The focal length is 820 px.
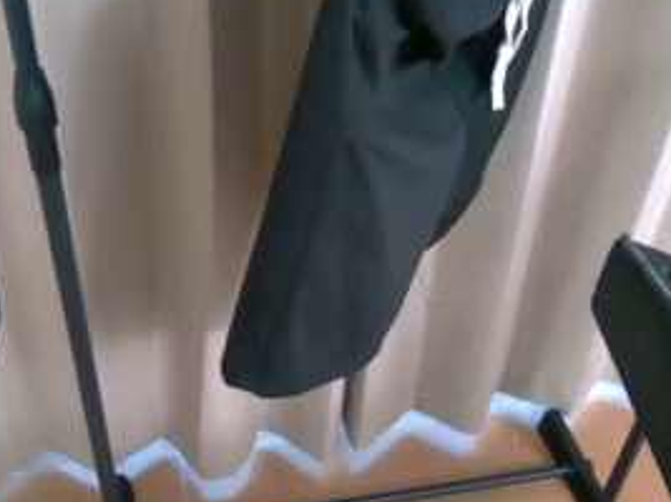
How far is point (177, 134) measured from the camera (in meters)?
0.961

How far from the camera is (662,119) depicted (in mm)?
1107

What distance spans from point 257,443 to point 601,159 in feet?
2.325

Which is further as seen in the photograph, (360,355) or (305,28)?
(305,28)

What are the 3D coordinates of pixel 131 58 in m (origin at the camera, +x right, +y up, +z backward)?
(-0.229, 0.213, -0.908)

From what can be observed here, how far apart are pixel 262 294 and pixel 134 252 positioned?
1.773 ft

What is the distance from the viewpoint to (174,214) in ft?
3.394

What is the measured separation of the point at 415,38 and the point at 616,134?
618 mm

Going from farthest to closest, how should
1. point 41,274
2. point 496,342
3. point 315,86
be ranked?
point 496,342, point 41,274, point 315,86

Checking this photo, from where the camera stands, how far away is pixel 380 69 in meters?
0.572

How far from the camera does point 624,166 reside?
1.168 meters

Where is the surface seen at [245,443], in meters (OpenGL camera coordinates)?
(-0.154, -0.319, -1.343)

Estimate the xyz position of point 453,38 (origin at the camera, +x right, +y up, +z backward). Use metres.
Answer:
(0.081, 0.151, -0.610)

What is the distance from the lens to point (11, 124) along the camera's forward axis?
3.004ft

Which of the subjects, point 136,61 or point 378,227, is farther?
point 136,61

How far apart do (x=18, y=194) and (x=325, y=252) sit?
1.818ft

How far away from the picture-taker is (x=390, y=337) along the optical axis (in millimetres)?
1252

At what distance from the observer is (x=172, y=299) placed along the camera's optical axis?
113.2cm

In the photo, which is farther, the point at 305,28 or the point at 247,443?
the point at 247,443

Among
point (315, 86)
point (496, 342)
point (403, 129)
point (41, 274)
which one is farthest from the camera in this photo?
point (496, 342)

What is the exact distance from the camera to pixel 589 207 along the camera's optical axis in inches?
48.30

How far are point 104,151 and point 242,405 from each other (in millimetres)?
493

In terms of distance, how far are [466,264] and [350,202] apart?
66.2 cm
